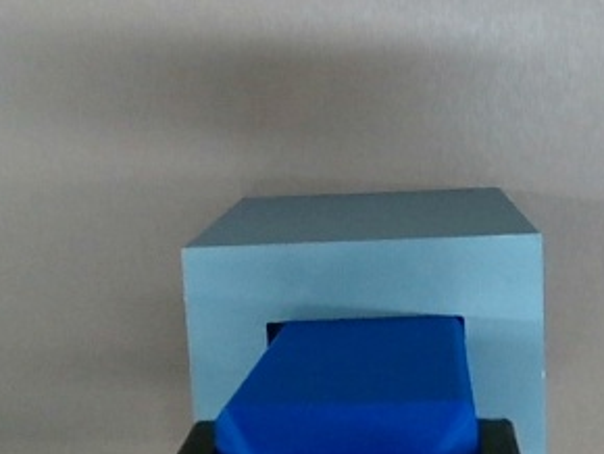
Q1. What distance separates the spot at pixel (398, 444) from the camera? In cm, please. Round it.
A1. approximately 14 cm

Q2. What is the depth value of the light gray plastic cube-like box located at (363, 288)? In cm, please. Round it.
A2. approximately 20 cm

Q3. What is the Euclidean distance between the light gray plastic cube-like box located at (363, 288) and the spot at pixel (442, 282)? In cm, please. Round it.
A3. approximately 2 cm

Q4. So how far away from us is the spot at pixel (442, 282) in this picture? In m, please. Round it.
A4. approximately 0.20 m

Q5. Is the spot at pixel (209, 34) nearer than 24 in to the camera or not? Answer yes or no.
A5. yes

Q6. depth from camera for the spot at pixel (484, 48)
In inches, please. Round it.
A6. approximately 10 in

